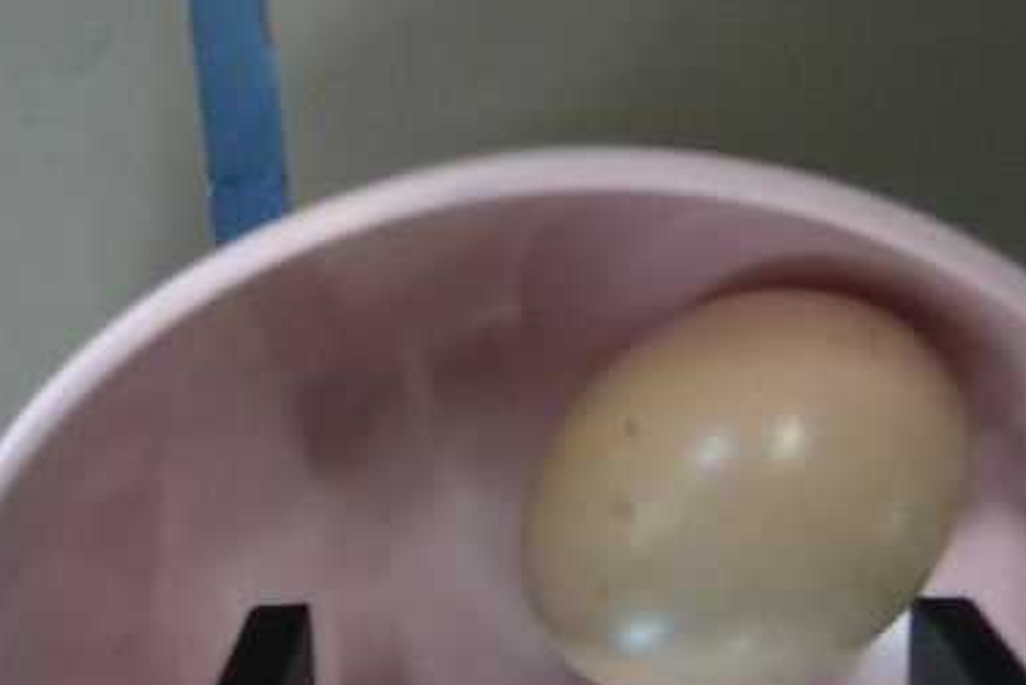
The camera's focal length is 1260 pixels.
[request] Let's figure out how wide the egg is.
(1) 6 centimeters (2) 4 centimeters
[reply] 1
